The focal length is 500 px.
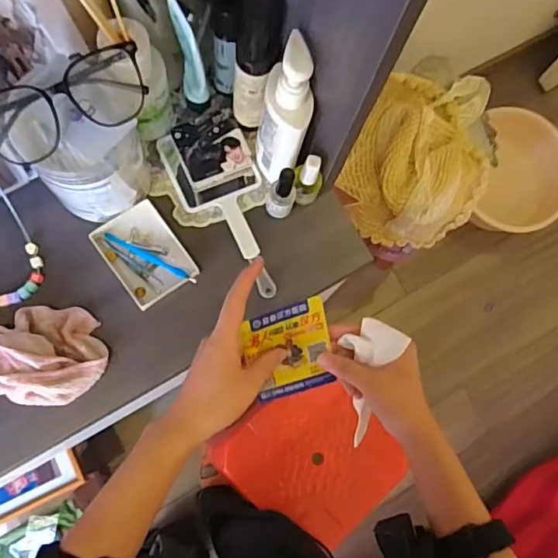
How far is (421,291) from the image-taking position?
1418 millimetres

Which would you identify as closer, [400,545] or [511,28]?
[400,545]

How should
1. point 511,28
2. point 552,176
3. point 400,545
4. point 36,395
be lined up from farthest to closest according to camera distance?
point 511,28 → point 552,176 → point 36,395 → point 400,545

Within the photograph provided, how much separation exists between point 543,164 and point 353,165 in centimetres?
72.8

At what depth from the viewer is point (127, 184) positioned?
1.654 feet

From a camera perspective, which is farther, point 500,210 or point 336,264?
point 500,210

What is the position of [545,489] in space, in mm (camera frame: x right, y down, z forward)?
(624, 497, 1099)

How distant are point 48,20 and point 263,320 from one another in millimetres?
348

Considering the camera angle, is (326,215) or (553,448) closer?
(326,215)

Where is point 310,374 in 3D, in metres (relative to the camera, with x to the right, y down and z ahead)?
(0.028, 0.088, 0.439)

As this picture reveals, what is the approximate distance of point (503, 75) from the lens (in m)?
1.550

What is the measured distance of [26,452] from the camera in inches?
18.96

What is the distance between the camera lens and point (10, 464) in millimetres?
476

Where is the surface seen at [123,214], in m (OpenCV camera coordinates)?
(-0.161, -0.060, 0.542)

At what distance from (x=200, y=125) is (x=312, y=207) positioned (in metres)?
0.146

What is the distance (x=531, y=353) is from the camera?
1376mm

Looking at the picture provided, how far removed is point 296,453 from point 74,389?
0.469m

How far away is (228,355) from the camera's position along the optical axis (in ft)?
1.256

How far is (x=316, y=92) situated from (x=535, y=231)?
3.830ft

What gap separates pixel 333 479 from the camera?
838mm

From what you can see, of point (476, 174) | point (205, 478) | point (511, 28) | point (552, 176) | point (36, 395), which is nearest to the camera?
point (36, 395)

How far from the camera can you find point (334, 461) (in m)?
0.846

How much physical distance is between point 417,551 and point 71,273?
423 mm
